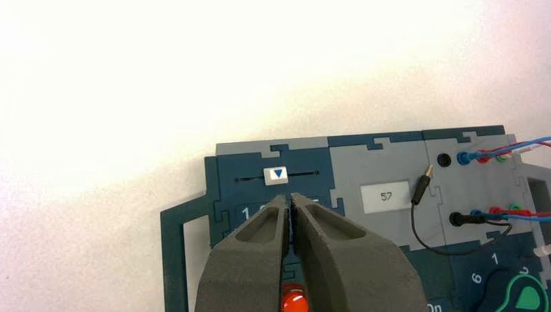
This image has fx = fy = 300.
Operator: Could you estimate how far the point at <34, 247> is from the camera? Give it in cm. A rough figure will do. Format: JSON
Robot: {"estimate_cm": 28}
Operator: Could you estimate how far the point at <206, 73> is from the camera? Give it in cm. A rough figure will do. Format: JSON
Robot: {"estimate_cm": 35}
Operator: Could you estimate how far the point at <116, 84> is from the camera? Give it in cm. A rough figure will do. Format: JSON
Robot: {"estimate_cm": 32}
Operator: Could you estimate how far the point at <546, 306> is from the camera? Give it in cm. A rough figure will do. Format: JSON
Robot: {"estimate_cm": 26}
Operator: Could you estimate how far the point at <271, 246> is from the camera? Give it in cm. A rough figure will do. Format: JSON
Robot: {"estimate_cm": 9}
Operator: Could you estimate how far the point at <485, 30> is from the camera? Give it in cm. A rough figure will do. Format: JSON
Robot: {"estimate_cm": 45}
